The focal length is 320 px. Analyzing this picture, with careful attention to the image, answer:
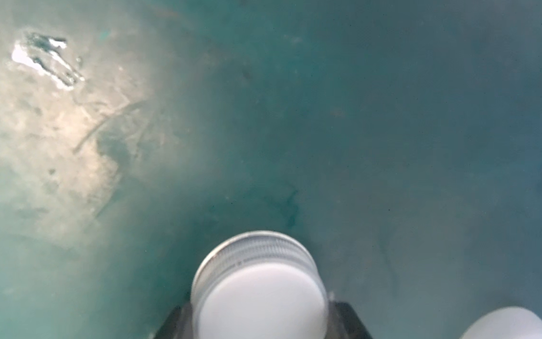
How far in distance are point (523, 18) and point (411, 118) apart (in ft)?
0.140

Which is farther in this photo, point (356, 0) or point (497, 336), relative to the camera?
point (497, 336)

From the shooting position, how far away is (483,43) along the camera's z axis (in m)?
0.096

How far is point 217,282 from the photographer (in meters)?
0.087

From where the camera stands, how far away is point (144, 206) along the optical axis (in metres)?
0.088

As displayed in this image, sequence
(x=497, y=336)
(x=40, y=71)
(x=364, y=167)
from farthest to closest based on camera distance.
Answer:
(x=497, y=336) > (x=364, y=167) > (x=40, y=71)

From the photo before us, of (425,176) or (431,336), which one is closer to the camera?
(425,176)

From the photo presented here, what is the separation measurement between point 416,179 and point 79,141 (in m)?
0.099

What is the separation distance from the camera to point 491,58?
0.098m

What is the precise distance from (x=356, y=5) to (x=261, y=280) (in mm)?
73

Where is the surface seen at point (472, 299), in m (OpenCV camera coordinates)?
(0.072, 0.043, 0.125)

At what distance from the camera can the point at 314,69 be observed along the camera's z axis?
87 millimetres

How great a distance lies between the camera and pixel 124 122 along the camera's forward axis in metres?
0.080

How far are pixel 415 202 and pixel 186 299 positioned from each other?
7.7 centimetres

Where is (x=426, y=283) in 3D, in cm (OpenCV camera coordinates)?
(5.3, 3.6, 11.8)

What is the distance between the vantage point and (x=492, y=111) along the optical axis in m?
0.104

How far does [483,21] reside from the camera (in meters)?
0.094

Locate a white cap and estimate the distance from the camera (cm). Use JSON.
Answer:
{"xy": [260, 335], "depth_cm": 9.2}
